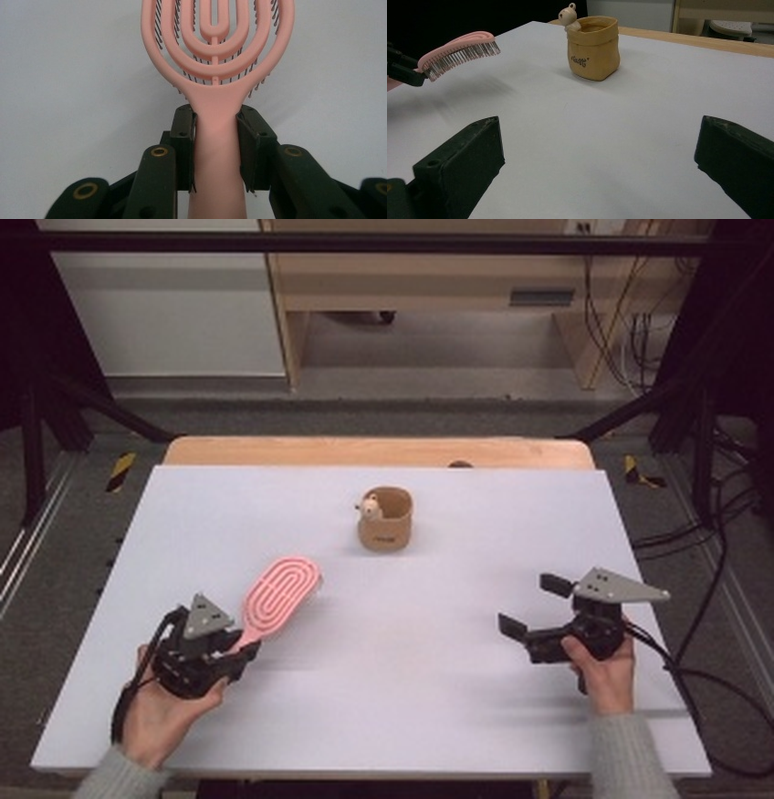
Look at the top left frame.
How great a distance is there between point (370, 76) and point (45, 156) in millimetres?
278

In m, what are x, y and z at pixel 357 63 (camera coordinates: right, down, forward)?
(0.149, -0.042, 0.179)

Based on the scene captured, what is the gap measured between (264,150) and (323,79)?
0.475 feet

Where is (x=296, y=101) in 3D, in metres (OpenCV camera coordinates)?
(0.085, -0.007, 0.164)

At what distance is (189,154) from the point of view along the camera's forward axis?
73mm

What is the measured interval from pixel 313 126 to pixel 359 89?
0.193 feet

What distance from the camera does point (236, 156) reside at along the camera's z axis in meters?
0.084

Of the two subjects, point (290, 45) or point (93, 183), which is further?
point (290, 45)

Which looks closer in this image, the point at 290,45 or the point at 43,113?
the point at 43,113

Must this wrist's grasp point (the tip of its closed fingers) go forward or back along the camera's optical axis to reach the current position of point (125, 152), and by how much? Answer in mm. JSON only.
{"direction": "forward", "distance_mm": 37}

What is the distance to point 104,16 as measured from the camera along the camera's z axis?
0.216 m

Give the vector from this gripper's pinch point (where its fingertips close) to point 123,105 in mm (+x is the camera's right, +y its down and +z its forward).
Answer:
(-69, -11, 54)

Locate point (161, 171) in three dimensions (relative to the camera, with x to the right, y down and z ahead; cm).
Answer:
(-1.0, 1.9, 6.1)

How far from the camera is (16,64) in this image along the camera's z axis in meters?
0.190

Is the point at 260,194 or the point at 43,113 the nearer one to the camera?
the point at 260,194

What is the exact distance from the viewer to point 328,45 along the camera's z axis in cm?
18.9

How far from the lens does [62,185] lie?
0.141 metres

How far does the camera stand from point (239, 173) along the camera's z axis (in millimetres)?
81

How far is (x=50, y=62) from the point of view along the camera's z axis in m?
0.190

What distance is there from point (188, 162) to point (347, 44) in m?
0.206

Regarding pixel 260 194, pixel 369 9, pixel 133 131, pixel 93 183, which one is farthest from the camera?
pixel 369 9

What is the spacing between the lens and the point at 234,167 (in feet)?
0.268

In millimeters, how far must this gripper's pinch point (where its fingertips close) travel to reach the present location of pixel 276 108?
77

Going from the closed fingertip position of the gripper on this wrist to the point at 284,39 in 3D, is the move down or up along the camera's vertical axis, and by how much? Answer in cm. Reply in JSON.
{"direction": "up", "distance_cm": 4.3}

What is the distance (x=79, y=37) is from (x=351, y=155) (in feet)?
0.871

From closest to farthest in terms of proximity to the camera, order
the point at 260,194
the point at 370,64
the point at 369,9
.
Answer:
the point at 260,194 → the point at 370,64 → the point at 369,9

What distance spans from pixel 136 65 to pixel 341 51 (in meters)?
0.194
